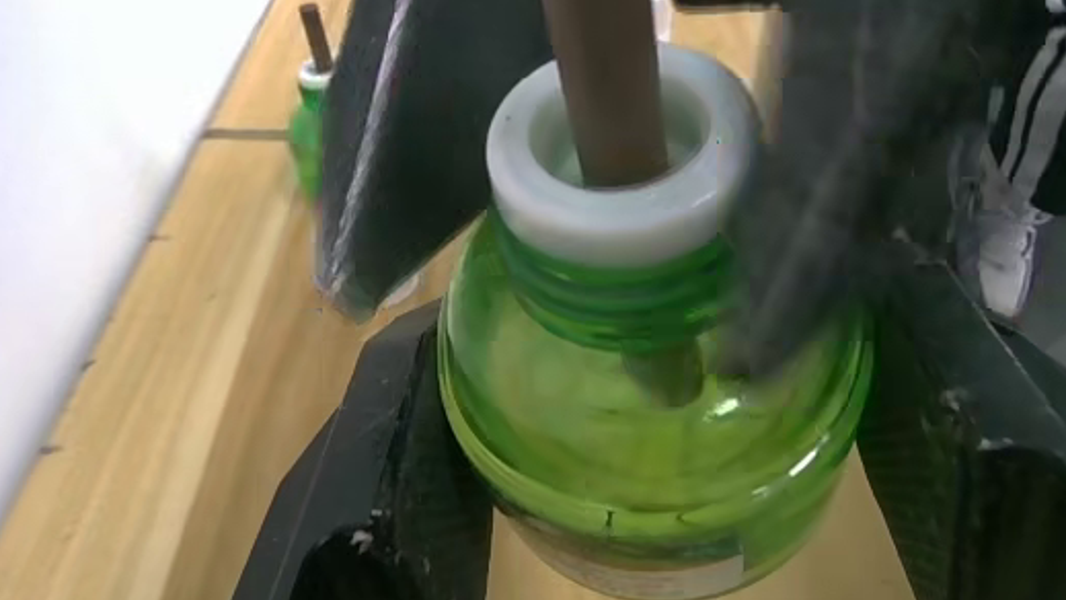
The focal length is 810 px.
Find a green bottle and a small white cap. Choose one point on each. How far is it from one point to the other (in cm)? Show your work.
Green bottle: at (652, 494), depth ~ 6.8 cm
Small white cap: at (652, 222), depth ~ 6.0 cm
Offset in the image plane ~ 2.3 cm
Depth offset = 6.8 - 6.0 = 0.8 cm
Straight-line distance = sqrt(offset in the image plane**2 + depth offset**2) = sqrt(2.3**2 + 0.8**2) = 2.4 cm
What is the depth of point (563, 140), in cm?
6.8
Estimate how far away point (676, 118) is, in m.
0.069
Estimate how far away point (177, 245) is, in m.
0.339
